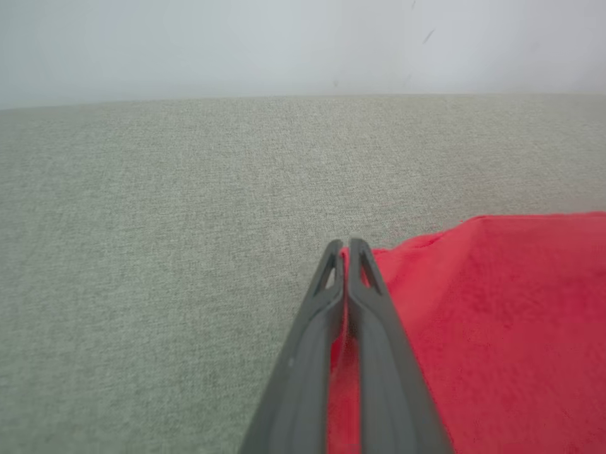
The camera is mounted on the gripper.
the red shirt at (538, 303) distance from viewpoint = 6 in
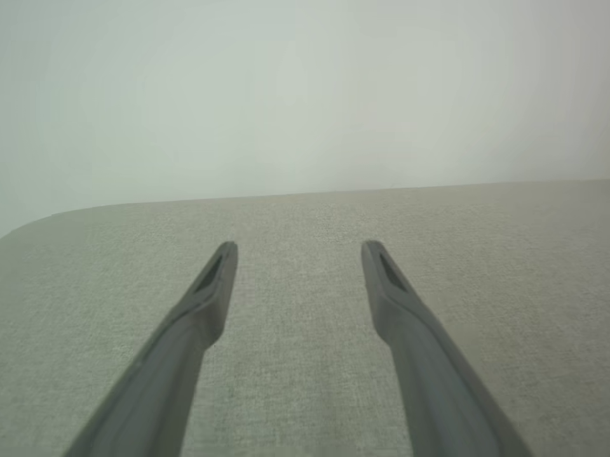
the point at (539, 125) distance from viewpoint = 23 in
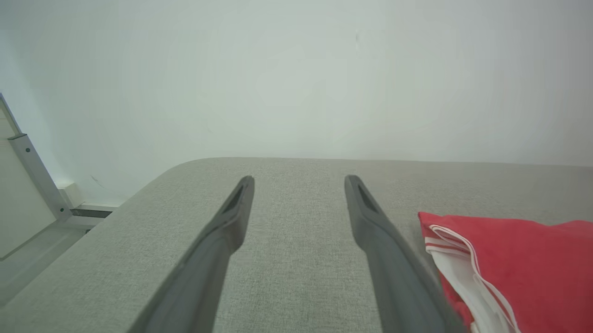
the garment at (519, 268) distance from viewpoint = 8 in
